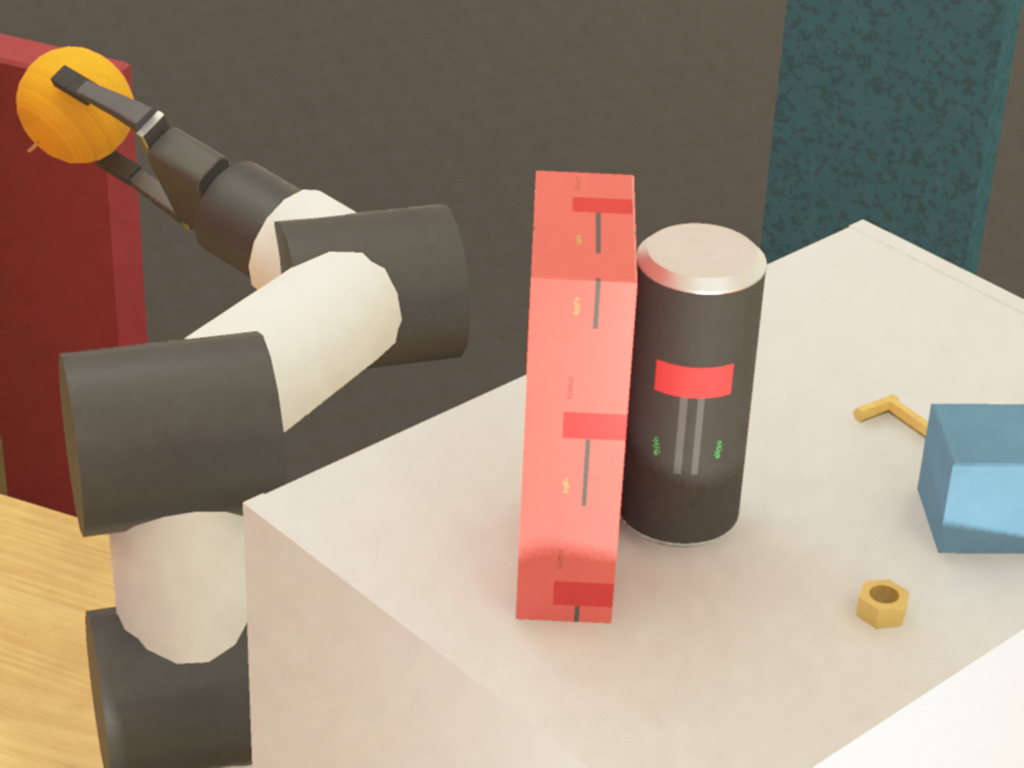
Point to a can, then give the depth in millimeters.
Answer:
[691, 383], 922 millimeters

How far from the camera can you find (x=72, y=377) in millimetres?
1209

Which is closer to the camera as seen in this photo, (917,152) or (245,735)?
(245,735)

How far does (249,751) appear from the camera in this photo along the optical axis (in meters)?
1.285

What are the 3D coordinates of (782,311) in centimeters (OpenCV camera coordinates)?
(13.7, -3.7, 114.2)

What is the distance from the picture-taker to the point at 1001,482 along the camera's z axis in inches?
37.58

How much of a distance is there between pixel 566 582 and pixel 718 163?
2762 millimetres

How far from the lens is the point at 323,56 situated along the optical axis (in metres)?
3.912

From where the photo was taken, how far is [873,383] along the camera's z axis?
3.569ft

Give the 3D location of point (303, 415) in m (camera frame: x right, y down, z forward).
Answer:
(-0.124, 0.019, 1.340)

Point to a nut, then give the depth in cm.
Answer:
[882,603], 92.8 cm

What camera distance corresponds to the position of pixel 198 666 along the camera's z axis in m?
1.262

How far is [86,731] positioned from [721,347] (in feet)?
2.423

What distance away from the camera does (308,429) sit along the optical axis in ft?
9.665

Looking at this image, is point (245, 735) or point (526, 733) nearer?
point (526, 733)

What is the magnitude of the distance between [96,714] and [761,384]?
47.7 cm

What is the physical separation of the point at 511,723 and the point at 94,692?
0.498 m

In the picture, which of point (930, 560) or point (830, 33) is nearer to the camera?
point (930, 560)

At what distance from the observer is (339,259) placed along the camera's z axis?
1410 millimetres
